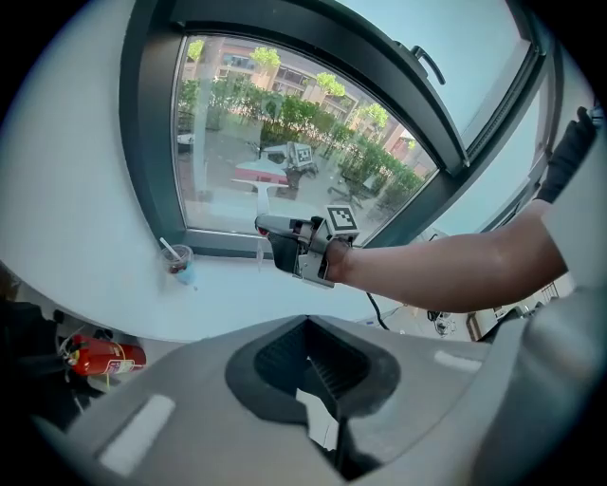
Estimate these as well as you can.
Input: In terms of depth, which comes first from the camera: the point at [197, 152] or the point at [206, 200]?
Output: point at [197, 152]
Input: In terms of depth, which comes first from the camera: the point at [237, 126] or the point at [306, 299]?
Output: point at [237, 126]
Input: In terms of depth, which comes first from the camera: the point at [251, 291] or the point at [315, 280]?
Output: point at [315, 280]
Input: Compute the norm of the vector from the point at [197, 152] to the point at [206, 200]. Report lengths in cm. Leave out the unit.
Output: 16.5
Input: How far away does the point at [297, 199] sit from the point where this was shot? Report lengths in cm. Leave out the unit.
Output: 51.1
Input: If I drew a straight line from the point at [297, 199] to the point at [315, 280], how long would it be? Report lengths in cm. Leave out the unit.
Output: 35.8
